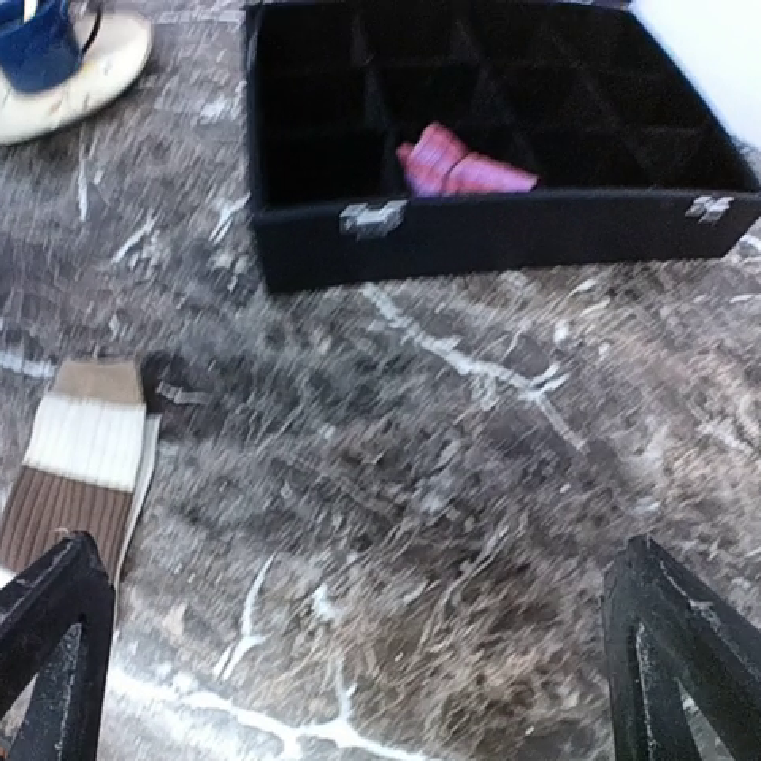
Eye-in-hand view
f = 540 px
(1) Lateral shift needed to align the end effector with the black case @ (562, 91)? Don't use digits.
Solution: Right sixteen centimetres
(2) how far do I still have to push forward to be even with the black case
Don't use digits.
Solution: Thirty-eight centimetres
